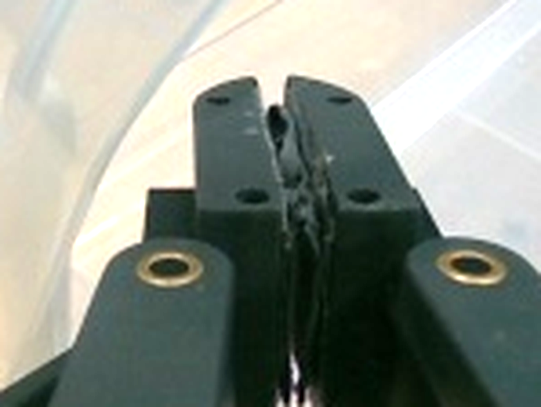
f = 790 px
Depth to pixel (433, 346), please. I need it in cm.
Around 7.0 cm.
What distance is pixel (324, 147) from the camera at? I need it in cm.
Its depth is about 9.3 cm.
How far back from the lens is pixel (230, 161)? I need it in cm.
It's roughly 9.0 cm from the lens.
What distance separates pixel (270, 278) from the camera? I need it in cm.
Depth: 8.3 cm.
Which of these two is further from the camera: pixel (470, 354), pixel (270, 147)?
Pixel (270, 147) lies farther out.
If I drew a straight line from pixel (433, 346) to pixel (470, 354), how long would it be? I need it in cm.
Estimated: 0.5 cm.
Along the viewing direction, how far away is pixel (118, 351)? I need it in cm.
About 6.4 cm from the camera.
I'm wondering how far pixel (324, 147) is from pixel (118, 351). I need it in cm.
Around 3.9 cm.
